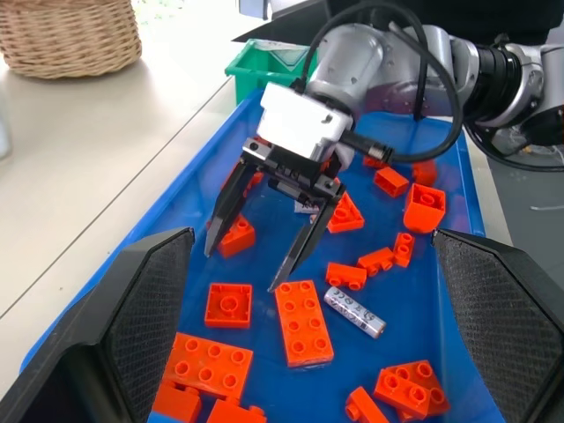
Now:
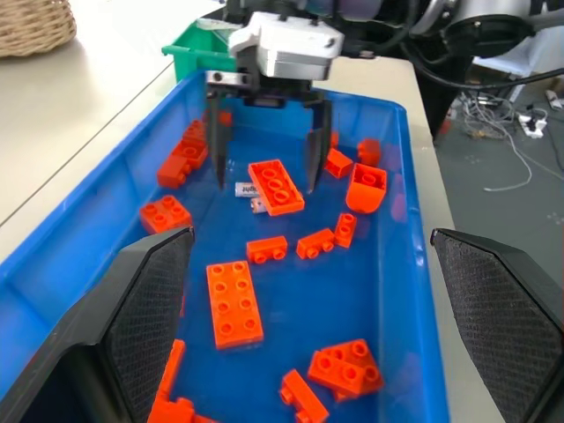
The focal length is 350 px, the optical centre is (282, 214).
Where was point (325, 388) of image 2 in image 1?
[391, 406]
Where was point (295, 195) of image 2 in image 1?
[354, 213]
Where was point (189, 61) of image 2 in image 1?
[249, 82]
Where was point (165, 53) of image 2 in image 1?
[227, 74]
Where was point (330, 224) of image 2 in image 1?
[388, 243]
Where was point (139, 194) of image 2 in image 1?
[205, 207]
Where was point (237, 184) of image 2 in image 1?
[296, 201]
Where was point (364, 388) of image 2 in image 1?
[430, 410]
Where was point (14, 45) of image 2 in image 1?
[90, 66]
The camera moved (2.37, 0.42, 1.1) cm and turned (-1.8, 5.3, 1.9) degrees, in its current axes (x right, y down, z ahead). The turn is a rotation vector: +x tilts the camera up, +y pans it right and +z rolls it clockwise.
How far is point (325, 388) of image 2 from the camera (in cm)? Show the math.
Match in image 1: (391, 406)
Lens distortion: small
Without the rotation = (391, 406) rotated by (1.8, -5.3, -1.9) degrees = (361, 384)
Disparity in x = 361 - 325 = 36 px
Pixels from centre = 361 - 282 = 79 px
Depth = (focal length * move right - pixels from centre * move ahead) / disparity = (350 * 2.37 - 79 * 1.1) / 36 = (829.5 - 86.9) / 36 = 742.6 / 36 = 20.6 cm
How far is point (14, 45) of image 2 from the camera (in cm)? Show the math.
Match in image 1: (90, 66)
Lens distortion: too large to triangulate
Depth by eye ≈ 44.3 cm
